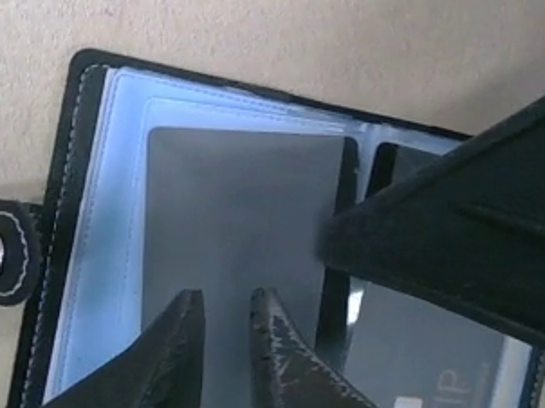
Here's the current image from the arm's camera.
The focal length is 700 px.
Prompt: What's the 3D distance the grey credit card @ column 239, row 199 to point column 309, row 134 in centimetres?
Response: 2.7

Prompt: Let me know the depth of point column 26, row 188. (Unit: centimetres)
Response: 17.7

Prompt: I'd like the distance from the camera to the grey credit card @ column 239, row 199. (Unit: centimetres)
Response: 18.6

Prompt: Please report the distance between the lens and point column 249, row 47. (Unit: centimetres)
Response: 19.0

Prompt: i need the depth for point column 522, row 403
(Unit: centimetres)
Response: 21.9

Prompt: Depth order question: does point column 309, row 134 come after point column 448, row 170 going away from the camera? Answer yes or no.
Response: Yes.

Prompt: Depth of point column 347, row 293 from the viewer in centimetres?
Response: 19.5

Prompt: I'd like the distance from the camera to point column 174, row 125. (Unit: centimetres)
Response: 18.1

